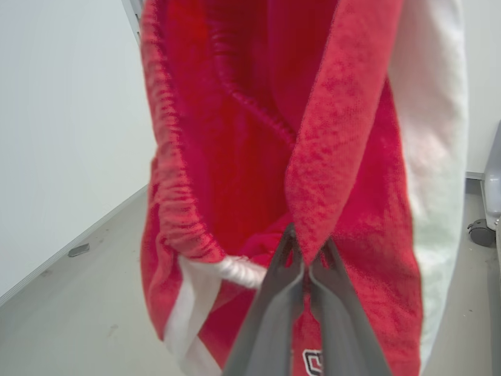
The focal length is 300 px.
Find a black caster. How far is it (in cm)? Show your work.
Pixel: (480, 232)
Edge pixels: (473, 223), (491, 246)
Apparent span = √((491 − 473)² + (246 − 223)²) = 29 px
Real span ≈ 6.5 cm
Depth = focal length × real span / apparent span = 300 × 6.5 / 29 = 67.2 cm
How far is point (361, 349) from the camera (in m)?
0.061
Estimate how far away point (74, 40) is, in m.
0.655
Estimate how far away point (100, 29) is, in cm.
69.8
